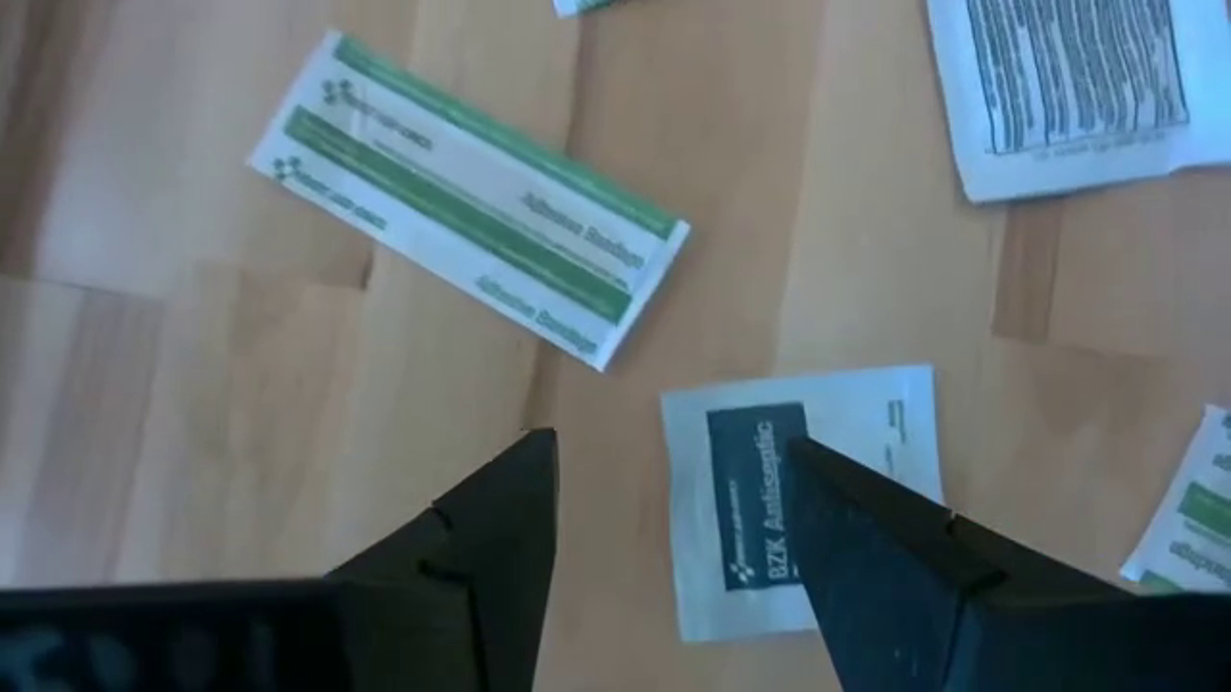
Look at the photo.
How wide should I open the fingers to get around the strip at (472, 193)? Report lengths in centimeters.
About 3.5 centimeters.
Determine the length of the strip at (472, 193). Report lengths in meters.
About 0.090 meters.
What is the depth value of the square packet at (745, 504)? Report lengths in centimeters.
About 12.7 centimeters.
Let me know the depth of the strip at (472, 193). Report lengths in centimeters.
About 13.2 centimeters.
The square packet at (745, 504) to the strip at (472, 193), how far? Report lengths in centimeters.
About 8.6 centimeters.
